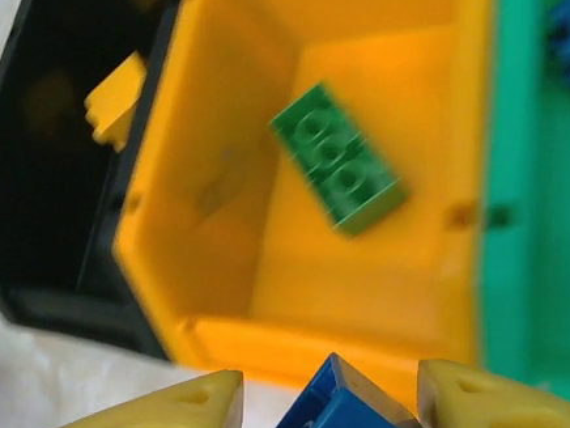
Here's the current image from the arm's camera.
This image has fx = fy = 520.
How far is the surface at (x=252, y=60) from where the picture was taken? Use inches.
9.2 in
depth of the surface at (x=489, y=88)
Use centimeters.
13.5 cm
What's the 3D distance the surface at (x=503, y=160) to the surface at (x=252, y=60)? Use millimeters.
139 mm
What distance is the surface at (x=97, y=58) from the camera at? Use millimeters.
305 mm
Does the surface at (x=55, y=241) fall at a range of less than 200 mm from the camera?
No
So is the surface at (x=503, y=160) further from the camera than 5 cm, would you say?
Yes
